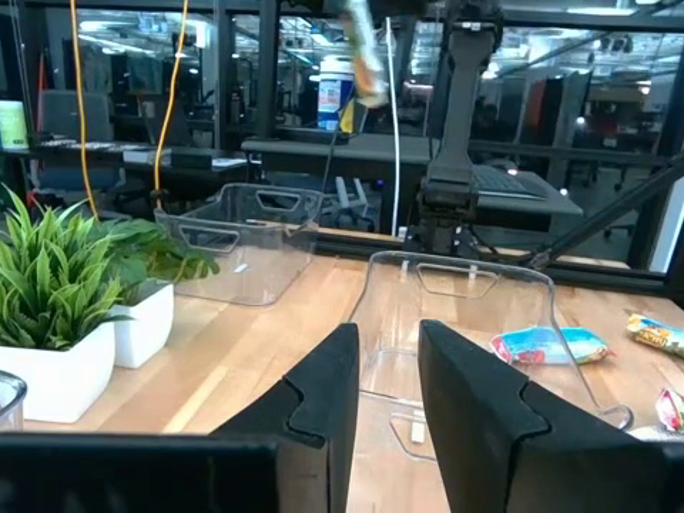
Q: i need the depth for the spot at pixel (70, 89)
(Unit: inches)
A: 137.9 inches.
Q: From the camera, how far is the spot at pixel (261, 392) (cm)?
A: 40.8 centimeters.
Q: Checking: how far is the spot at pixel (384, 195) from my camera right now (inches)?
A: 43.7 inches.
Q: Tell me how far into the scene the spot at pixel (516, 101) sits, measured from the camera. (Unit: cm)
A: 331.0 centimeters.
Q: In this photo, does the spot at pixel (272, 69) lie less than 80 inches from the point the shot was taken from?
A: Yes.
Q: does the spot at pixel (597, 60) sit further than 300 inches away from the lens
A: No.
